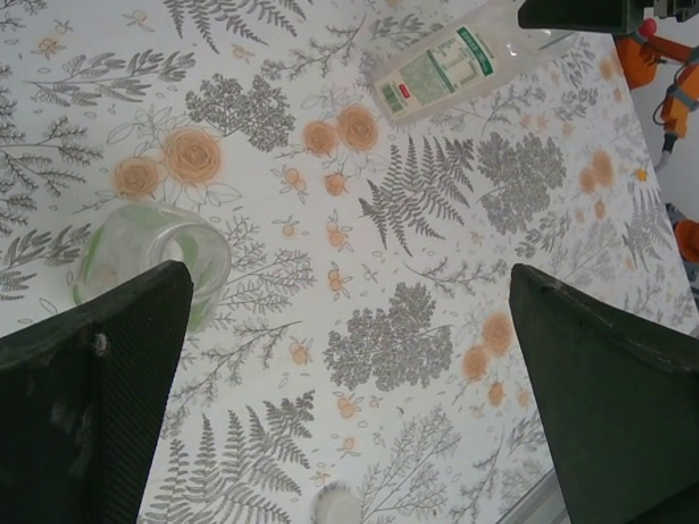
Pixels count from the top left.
Measured left/right from the fingertips, the loose white cap sits 0.4 cm to the left.
